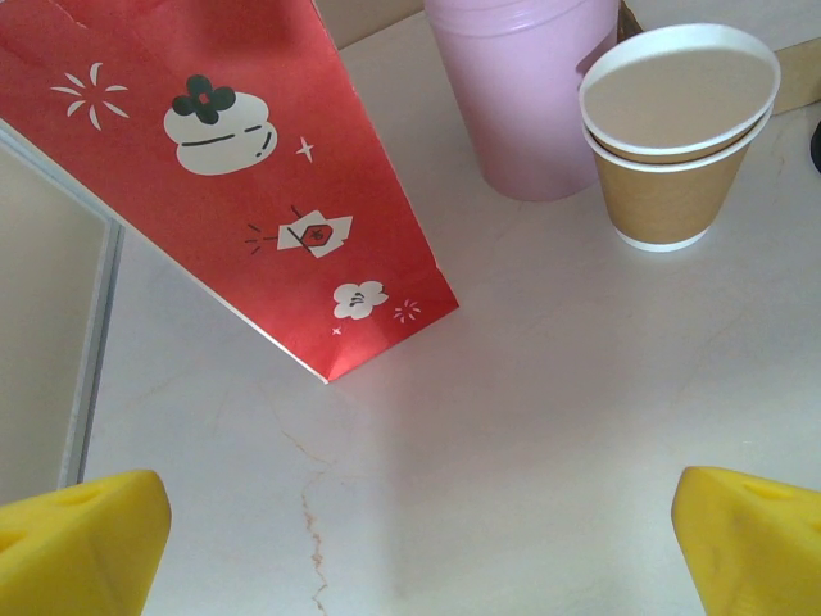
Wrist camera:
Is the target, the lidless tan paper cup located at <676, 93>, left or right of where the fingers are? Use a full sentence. The lidless tan paper cup located at <676, 93> is positioned to the gripper's right.
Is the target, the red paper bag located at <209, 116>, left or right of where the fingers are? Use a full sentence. The red paper bag located at <209, 116> is positioned to the gripper's left.
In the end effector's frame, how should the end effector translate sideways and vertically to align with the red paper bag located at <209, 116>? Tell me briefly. Go 0.077 meters to the left and 0.055 meters up.
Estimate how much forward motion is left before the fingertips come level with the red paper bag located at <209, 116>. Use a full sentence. In the gripper's forward direction, the gap from the tips to the red paper bag located at <209, 116> measures 0.129 meters.
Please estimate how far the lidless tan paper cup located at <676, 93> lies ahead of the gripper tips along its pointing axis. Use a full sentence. In the gripper's forward direction, the gap from the tips to the lidless tan paper cup located at <676, 93> measures 0.200 meters.
